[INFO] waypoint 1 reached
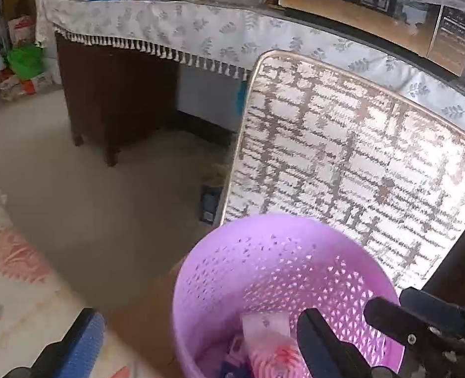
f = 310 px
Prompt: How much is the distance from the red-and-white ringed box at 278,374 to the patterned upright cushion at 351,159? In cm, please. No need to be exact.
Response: Measured point to point, the red-and-white ringed box at 278,374 and the patterned upright cushion at 351,159 are 31 centimetres apart.

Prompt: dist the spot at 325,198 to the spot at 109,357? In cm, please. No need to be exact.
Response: The estimated distance from the spot at 109,357 to the spot at 325,198 is 40 centimetres.

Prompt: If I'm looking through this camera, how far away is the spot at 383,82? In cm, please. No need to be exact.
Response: The camera is separated from the spot at 383,82 by 61 centimetres.

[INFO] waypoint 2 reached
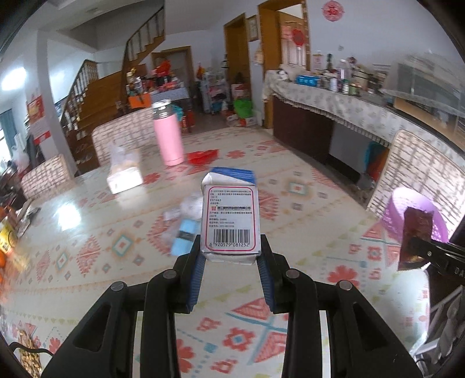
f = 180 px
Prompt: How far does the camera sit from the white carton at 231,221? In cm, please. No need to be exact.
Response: The white carton at 231,221 appears at a camera distance of 10 centimetres.

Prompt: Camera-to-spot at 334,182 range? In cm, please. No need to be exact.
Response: In camera coordinates, the spot at 334,182 has a depth of 37 centimetres.

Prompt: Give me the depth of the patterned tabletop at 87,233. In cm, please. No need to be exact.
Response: Relative to the camera, the patterned tabletop at 87,233 sits at a depth of 31 centimetres.

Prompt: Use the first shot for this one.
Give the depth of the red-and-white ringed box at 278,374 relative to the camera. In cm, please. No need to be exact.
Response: The z-distance from the camera to the red-and-white ringed box at 278,374 is 30 centimetres.

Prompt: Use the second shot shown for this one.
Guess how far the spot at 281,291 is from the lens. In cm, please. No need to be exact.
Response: Relative to the camera, the spot at 281,291 sits at a depth of 7 centimetres.

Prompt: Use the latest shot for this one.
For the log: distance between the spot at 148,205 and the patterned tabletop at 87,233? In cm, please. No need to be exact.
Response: distance from the spot at 148,205 to the patterned tabletop at 87,233 is roughly 18 centimetres

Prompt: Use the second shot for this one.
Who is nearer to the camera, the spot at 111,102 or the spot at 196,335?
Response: For the spot at 111,102 versus the spot at 196,335, closer to the camera is the spot at 196,335.

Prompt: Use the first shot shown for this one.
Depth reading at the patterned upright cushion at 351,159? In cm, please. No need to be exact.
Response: The z-distance from the camera to the patterned upright cushion at 351,159 is 43 centimetres.

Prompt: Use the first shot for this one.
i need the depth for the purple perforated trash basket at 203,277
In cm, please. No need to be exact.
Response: Relative to the camera, the purple perforated trash basket at 203,277 sits at a depth of 30 centimetres.

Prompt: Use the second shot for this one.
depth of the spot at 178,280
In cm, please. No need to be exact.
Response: The spot at 178,280 sits 7 centimetres from the camera.

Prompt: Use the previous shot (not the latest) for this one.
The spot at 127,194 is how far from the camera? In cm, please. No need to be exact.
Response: Measured from the camera, the spot at 127,194 is 142 centimetres away.

